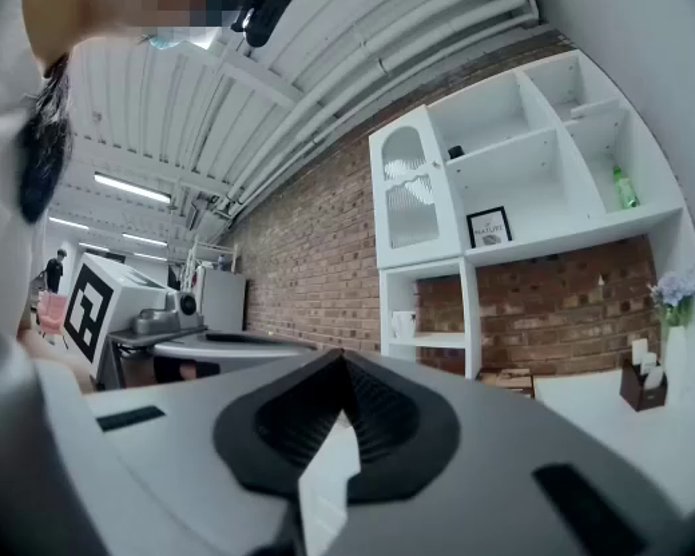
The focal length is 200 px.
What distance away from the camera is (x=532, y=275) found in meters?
0.605

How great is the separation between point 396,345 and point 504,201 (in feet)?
2.257

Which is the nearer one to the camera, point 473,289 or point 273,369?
point 273,369

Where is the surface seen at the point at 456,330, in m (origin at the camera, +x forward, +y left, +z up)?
(0.795, -0.460, -0.232)

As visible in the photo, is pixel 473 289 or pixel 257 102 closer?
pixel 473 289

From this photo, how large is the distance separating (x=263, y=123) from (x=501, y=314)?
2.420 m

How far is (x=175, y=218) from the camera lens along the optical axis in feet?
10.815

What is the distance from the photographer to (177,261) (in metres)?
3.516

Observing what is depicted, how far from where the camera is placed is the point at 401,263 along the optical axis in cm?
65.7

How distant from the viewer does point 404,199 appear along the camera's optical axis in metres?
0.675

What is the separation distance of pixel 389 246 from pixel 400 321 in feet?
0.853

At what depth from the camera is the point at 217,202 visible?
2.751m

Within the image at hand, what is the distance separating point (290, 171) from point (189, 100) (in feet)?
4.184

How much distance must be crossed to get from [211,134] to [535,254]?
9.284 feet

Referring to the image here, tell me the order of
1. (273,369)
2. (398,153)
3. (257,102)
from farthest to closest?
(257,102), (398,153), (273,369)

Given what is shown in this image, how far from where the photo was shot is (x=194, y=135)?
158.0cm

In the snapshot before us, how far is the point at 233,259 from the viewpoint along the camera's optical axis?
2.702m

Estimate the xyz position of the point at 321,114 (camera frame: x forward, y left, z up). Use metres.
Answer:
(1.208, 0.198, 1.204)

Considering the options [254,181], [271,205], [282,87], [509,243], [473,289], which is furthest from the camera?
[271,205]

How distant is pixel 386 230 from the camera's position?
0.708 meters

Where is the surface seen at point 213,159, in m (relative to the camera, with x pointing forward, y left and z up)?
(2.055, 1.747, 1.482)

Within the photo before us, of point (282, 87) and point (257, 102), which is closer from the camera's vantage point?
point (282, 87)

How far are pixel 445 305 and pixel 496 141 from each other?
0.758m
